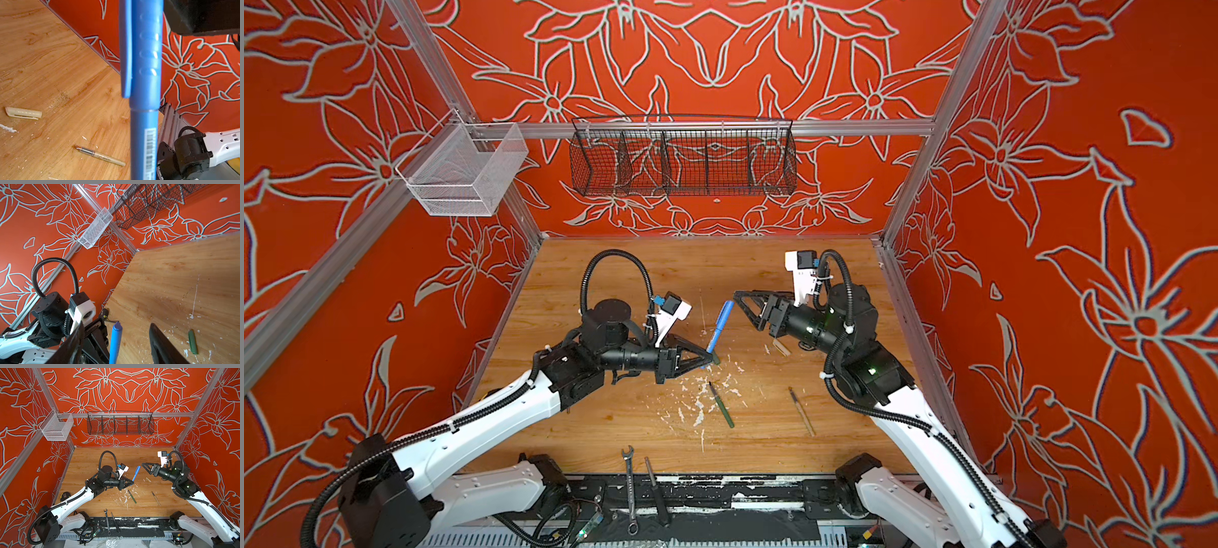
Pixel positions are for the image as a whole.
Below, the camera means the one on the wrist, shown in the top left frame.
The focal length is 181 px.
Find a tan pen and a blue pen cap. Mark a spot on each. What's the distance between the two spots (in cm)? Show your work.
Tan pen: at (100, 157), depth ≈ 39.4 cm
Blue pen cap: at (142, 30), depth ≈ 6.6 cm
Offset across the image ≈ 14.6 cm
Depth offset = 39.4 - 6.6 = 32.8 cm
Straight-line distance = √(offset across the image² + depth offset²) = √(14.6² + 32.8²) = 35.9 cm
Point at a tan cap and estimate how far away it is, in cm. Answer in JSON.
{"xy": [23, 113], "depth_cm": 33.7}
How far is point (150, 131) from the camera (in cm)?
7.3
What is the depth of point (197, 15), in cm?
15.1
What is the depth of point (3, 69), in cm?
36.7
